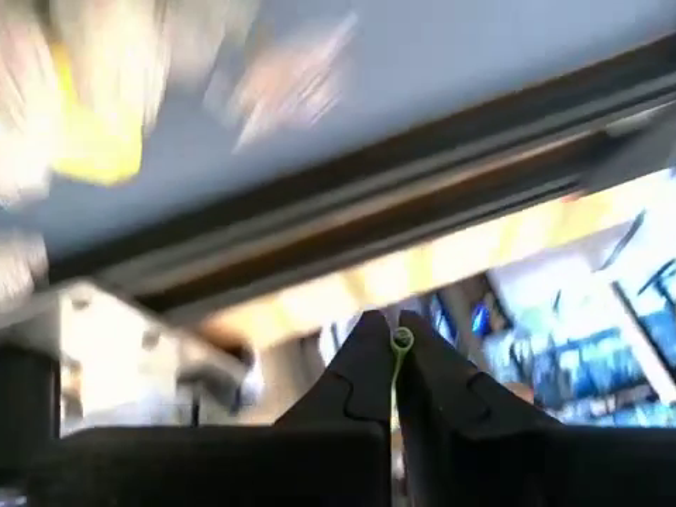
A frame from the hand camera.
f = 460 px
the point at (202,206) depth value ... 19.4 centimetres
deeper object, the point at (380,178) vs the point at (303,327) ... the point at (303,327)
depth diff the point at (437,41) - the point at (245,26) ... 2.1 centimetres
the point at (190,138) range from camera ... 16.2 centimetres
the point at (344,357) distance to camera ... 7.9 centimetres
